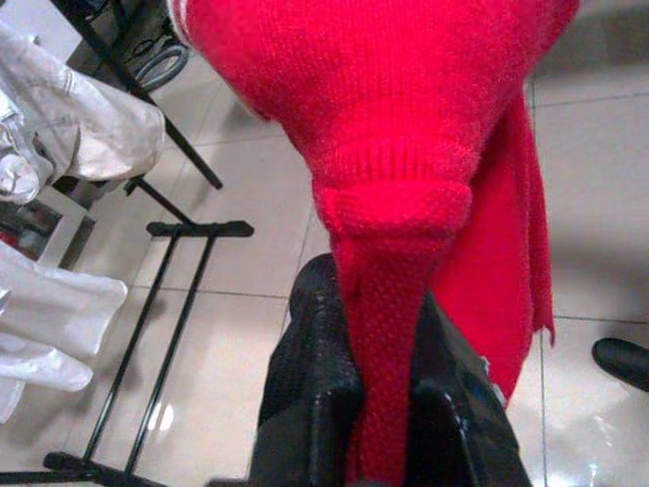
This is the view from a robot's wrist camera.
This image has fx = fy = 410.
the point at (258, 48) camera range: 0.069 m
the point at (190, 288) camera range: 1.074 m
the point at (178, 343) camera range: 1.024 m
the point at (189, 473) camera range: 0.865 m
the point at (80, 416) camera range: 1.021 m
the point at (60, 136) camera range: 0.782 m
